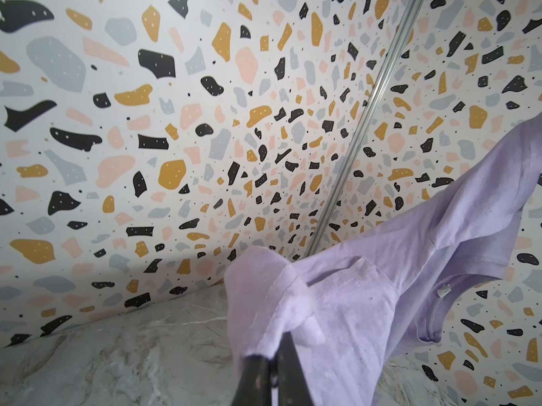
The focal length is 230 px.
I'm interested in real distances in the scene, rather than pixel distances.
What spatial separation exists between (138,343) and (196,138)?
42.9 cm

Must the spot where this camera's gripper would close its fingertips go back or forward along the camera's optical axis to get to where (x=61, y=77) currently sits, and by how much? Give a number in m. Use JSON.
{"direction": "forward", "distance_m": 0.240}

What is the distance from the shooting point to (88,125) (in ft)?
1.22

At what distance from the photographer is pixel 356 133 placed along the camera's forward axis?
826 mm

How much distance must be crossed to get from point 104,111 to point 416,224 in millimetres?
472

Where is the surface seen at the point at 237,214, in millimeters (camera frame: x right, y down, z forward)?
(-95, 34, 657)

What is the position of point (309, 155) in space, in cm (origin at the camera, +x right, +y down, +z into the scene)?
(12.5, -13.9, 73.6)

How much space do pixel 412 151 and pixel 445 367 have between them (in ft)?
2.08

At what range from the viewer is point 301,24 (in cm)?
52.8

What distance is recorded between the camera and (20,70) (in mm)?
308

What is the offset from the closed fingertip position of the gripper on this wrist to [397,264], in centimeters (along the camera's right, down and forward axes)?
(13.3, 0.6, 14.5)

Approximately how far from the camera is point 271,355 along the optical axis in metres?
0.08

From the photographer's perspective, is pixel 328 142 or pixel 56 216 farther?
pixel 328 142

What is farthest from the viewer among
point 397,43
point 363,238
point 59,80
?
point 397,43

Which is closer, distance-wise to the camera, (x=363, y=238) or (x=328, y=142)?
(x=363, y=238)

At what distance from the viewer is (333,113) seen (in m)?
0.72

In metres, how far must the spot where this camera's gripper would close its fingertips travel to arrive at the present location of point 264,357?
0.02

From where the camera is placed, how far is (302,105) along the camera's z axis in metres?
0.63

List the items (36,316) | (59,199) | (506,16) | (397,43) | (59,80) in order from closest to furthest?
(59,80), (59,199), (36,316), (506,16), (397,43)

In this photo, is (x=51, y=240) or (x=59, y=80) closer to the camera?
(x=59, y=80)

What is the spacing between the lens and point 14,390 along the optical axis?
0.37 m

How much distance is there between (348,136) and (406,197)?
0.28 meters

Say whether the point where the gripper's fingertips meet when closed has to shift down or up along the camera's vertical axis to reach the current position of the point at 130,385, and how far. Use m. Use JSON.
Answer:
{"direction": "down", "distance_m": 0.264}

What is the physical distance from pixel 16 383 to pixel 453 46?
121.0 cm

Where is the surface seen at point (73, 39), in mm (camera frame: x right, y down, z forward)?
(-265, -206, 325)

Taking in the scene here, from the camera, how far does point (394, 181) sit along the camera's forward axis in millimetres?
771

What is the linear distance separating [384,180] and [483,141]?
269 mm
